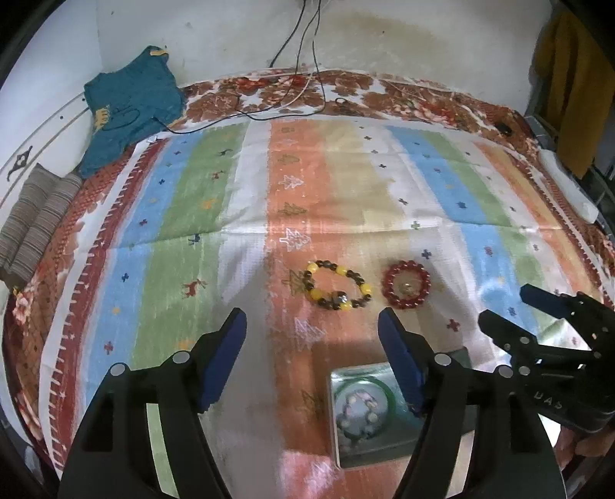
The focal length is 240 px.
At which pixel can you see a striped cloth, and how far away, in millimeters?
(184, 214), 354 millimeters

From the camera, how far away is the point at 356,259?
0.319 m

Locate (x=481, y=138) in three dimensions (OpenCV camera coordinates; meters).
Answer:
(0.638, -0.430, 0.639)

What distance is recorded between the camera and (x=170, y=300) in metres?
0.265

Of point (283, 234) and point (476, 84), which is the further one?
point (476, 84)

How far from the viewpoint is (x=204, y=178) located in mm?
410

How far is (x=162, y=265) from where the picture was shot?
29.4cm

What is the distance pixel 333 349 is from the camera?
24.8 centimetres

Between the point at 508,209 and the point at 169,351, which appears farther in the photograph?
the point at 508,209

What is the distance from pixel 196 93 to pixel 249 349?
2.924 ft

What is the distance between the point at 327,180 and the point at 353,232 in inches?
4.97

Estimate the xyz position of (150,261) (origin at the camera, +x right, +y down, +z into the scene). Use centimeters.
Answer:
(-24.4, 1.2, 29.8)

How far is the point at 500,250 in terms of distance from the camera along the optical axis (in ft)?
1.104

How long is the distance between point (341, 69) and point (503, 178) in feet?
2.326

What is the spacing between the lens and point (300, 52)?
666 millimetres

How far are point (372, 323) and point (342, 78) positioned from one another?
0.857 meters

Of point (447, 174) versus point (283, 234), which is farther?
point (447, 174)

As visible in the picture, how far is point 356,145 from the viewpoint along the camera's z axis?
492 mm
